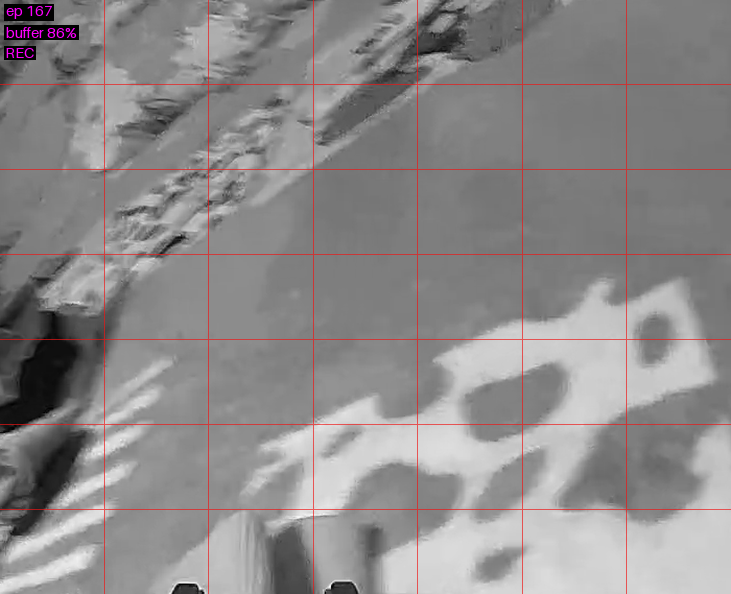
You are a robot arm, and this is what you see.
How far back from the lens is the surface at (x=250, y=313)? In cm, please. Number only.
34.4
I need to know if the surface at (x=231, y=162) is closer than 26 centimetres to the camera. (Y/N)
N.
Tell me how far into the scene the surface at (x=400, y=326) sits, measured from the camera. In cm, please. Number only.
25.2
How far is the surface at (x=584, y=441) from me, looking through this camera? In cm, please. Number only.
16.4
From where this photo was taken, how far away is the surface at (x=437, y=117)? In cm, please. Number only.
37.7
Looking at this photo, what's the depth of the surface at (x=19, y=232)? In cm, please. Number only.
140.5
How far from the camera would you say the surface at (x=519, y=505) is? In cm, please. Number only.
16.1
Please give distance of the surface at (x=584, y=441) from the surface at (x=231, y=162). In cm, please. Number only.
51.9
